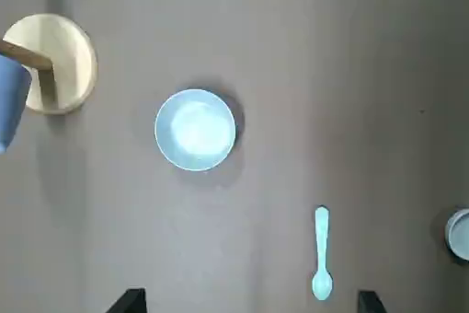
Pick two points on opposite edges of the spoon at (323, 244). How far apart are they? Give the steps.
Actual size ~ 16.0 cm
Edge pixels: (321, 300), (326, 207)
Size in pixels = sqrt((326 - 321)**2 + (300 - 207)**2) = 93 px
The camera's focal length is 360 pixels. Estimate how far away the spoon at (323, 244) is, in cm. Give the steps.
Depth = focal length * actual size / size in pixels = 360 * 16.0 / 93 = 61.9 cm
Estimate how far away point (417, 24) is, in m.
0.551
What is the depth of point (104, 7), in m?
0.548
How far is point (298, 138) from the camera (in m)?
0.573
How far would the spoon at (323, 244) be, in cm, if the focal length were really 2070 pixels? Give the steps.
Depth = focal length * actual size / size in pixels = 2070 * 16.0 / 93 = 356.1 cm
